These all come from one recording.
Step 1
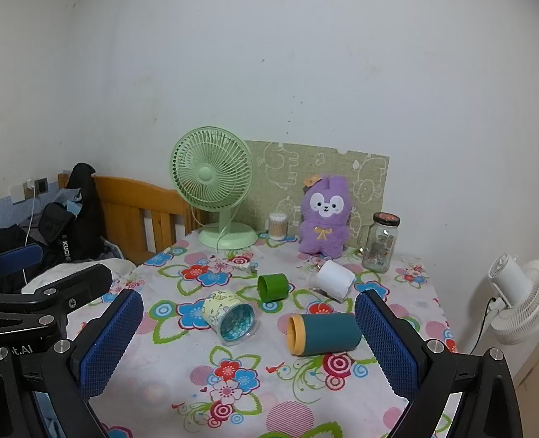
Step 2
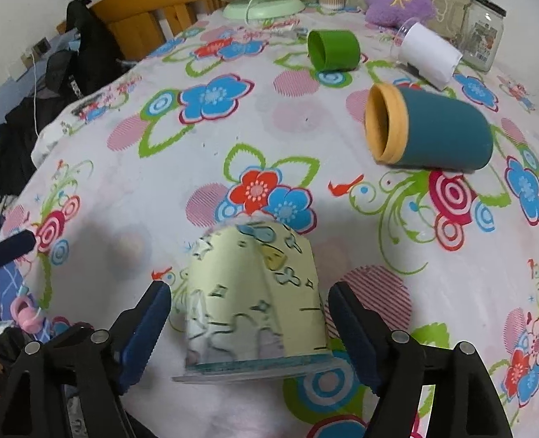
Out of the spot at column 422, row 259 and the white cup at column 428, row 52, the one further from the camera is the white cup at column 428, row 52.
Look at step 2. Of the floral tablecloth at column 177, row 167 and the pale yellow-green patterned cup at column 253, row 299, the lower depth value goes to the pale yellow-green patterned cup.
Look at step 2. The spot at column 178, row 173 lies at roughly 20.4 centimetres from the camera.
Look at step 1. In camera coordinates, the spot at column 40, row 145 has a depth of 107.5 centimetres.
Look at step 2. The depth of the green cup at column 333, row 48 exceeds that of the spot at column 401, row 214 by 5.3 centimetres.
